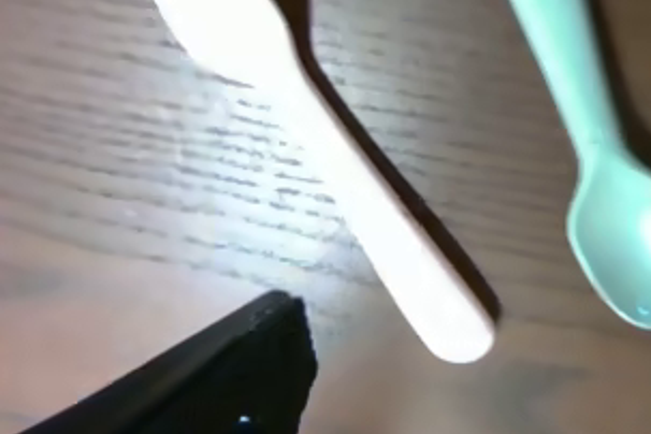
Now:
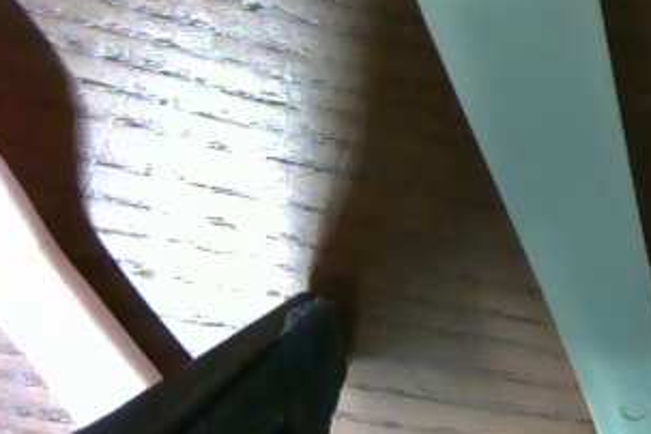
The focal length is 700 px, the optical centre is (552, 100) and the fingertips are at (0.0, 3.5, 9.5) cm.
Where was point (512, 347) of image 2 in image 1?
[530, 120]
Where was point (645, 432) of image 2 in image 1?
[600, 160]
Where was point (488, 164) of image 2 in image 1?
[516, 14]
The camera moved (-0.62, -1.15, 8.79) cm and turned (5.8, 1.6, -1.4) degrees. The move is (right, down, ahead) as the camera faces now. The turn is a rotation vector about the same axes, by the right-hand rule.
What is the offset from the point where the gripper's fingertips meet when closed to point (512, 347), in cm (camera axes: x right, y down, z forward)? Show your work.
Match in image 1: (530, 120)
Lens distortion: small
With the camera's turn undone = (530, 120) rotated by (-5.8, -1.6, 1.4) degrees = (509, 191)
Shift in y = 191 - 347 = -156 px
Pixels from centre = 191 - 100 = 91 px
Depth = (focal length * move down - pixels from centre * move ahead) / shift = (700 * (-1.15) - 91 * 8.79) / (-156) = (-805 - 799.89) / (-156) = -1604.89 / (-156) = 10.3 cm
Right of the camera = (x - centre x) * depth / focal length = (512 - 552) * 10.3 / 700 = -0.6 cm
Down from the camera = (y - centre y) * depth / focal length = (347 - 100) * 10.3 / 700 = 3.6 cm
Offset = (right, down, depth) - fingertips = (-0.6, 3.6, 10.3) - (0.0, 3.5, 9.5) = (-0.6, 0.1, 0.8) cm
Between the fingers? maybe
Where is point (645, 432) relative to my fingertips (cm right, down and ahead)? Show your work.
Match in image 1: (600, 160)
Lens distortion: small
With the camera's turn undone = (600, 160) rotated by (-5.8, -1.6, 1.4) degrees = (579, 233)
Shift in y = 233 - 432 = -199 px
Pixels from centre = 233 - 100 = 133 px
Depth = (focal length * move down - pixels from centre * move ahead) / shift = (700 * (-1.15) - 133 * 8.79) / (-199) = (-805 - 1169.07) / (-199) = -1974.07 / (-199) = 9.9 cm
Right of the camera = (x - centre x) * depth / focal length = (645 - 552) * 9.9 / 700 = 1.3 cm
Down from the camera = (y - centre y) * depth / focal length = (432 - 100) * 9.9 / 700 = 4.7 cm
Offset = (right, down, depth) - fingertips = (1.3, 4.7, 9.9) - (0.0, 3.5, 9.5) = (1.3, 1.2, 0.4) cm
Between the fingers? maybe
